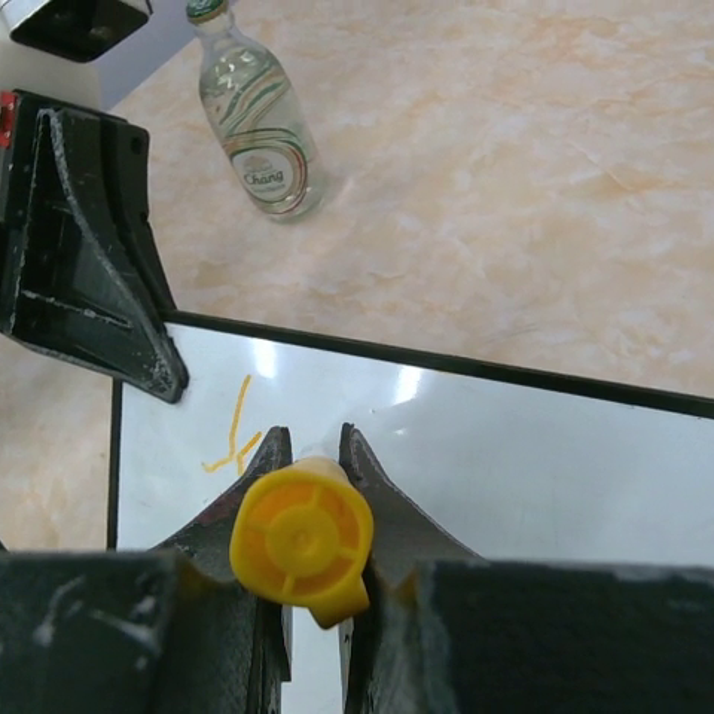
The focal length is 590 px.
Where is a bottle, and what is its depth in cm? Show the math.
Location: (249, 97)
Edge pixels: (210, 123), (292, 88)
Apparent span = √((292 - 210)² + (123 - 88)²) = 89 px
Real span ≈ 6.3 cm
Depth = focal length × real span / apparent span = 590 × 6.3 / 89 = 41.8 cm
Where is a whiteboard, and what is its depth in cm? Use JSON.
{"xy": [530, 472], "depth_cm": 18.5}
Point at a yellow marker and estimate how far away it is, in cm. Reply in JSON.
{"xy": [301, 542], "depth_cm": 7.8}
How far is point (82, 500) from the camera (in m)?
0.392
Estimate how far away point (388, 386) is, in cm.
20.6
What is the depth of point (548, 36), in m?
0.519
